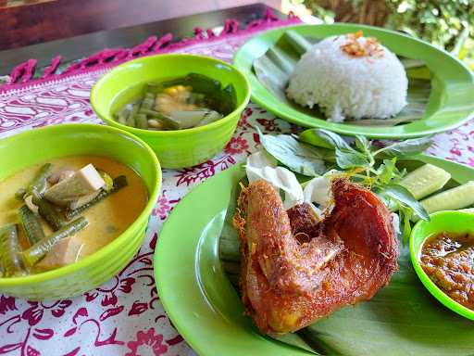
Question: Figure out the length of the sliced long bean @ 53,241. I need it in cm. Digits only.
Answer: 4.7

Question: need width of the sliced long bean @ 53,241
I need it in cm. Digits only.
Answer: 0.7

